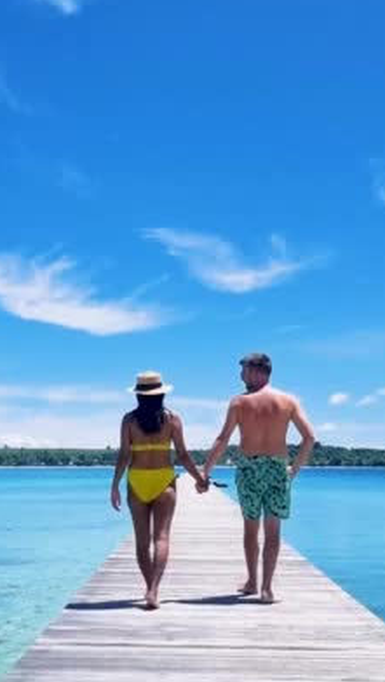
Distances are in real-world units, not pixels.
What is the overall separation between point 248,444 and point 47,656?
259 cm

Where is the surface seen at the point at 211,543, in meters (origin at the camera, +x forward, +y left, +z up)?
(13.34, -0.31, -3.33)

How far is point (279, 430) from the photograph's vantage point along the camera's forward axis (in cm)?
728

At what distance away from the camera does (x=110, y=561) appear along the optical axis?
11.1 meters

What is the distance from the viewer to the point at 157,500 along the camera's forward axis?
7053mm

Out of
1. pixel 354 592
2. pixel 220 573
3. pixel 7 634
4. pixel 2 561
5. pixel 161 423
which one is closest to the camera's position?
pixel 161 423

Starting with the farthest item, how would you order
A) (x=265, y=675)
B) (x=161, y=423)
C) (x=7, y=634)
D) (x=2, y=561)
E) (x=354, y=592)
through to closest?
(x=2, y=561) → (x=354, y=592) → (x=7, y=634) → (x=161, y=423) → (x=265, y=675)

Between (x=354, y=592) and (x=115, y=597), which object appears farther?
(x=354, y=592)

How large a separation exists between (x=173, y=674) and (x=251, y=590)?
125 inches

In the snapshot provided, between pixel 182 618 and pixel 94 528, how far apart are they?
89.7 ft

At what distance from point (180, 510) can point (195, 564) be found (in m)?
10.1

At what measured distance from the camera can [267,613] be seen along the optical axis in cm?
742

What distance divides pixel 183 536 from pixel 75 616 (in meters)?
7.44

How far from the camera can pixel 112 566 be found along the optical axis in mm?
10603

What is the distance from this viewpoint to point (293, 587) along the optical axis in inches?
360

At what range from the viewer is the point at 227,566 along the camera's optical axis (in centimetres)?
1076

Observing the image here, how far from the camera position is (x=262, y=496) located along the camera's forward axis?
24.0 ft

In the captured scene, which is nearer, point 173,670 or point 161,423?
point 173,670

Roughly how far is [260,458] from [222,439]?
0.38 meters

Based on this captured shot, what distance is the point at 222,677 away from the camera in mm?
5189

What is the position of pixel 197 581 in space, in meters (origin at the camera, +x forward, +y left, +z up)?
(9.40, -0.06, -2.79)

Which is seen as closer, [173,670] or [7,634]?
[173,670]

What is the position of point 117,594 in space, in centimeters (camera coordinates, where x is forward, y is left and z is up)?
(842, 78, -264)
